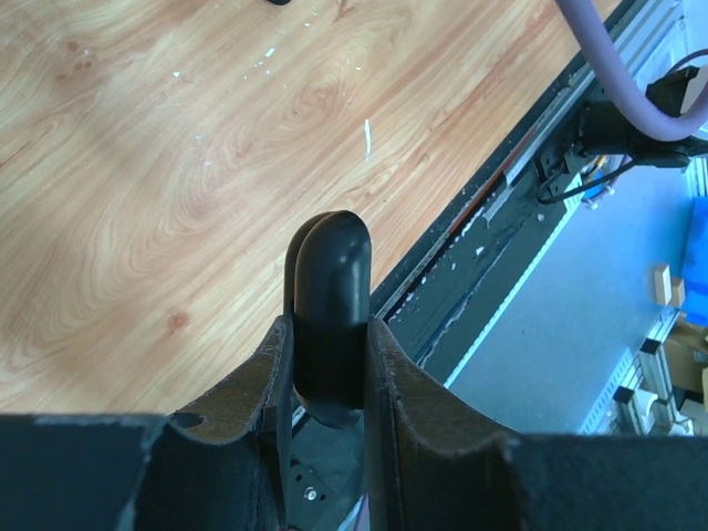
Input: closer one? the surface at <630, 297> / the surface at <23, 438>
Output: The surface at <23, 438>
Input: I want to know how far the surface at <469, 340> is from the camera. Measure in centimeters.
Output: 53.3 centimetres
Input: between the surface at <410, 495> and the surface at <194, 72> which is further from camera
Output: The surface at <194, 72>
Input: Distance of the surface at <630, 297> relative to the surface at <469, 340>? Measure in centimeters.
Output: 41.1 centimetres
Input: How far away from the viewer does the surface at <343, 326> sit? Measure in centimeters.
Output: 13.3 centimetres
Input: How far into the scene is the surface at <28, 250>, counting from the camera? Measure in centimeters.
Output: 26.4 centimetres
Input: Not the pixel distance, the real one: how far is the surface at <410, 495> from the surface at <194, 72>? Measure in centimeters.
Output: 30.4 centimetres
